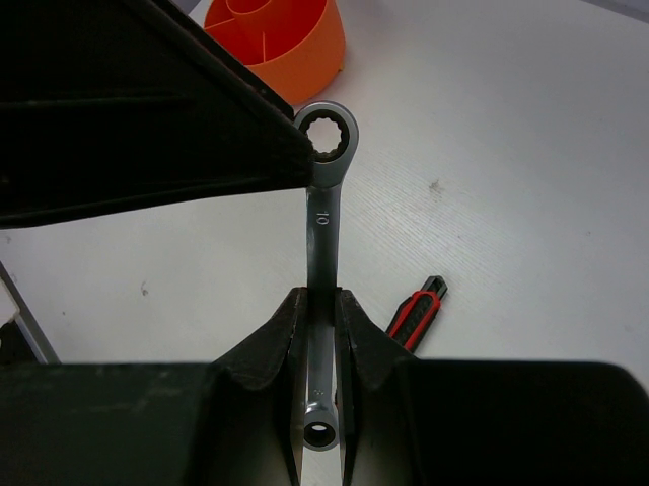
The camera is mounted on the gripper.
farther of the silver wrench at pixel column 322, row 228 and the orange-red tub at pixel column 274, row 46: The orange-red tub.
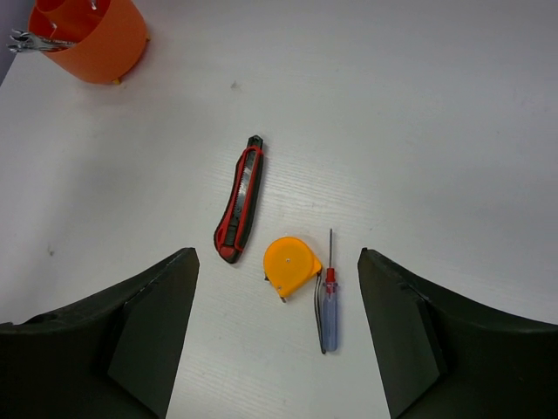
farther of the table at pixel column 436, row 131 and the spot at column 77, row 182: The spot at column 77, row 182.
